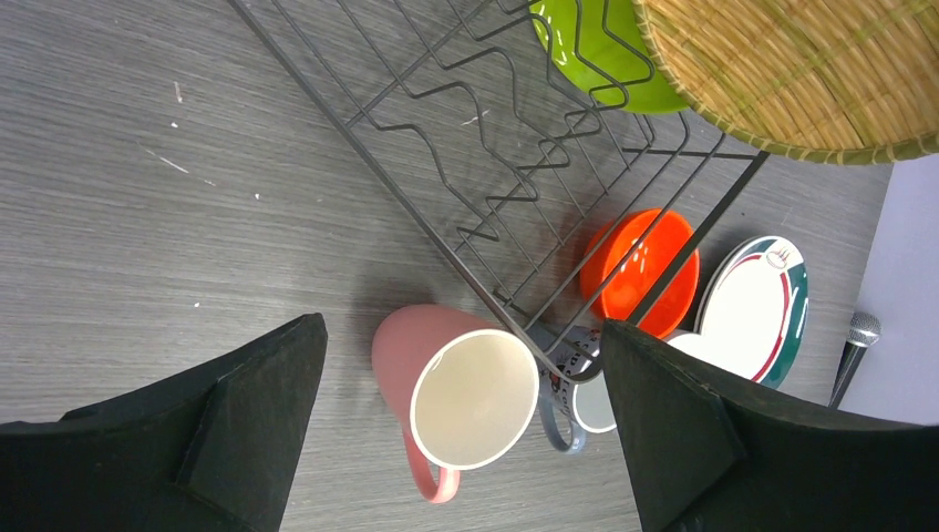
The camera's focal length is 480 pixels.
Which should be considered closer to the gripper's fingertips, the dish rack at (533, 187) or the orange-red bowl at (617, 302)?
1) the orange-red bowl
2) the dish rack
2

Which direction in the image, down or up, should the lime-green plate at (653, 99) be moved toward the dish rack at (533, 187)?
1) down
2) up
1

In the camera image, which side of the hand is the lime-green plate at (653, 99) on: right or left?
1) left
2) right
2

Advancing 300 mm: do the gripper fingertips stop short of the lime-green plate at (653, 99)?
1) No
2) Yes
1

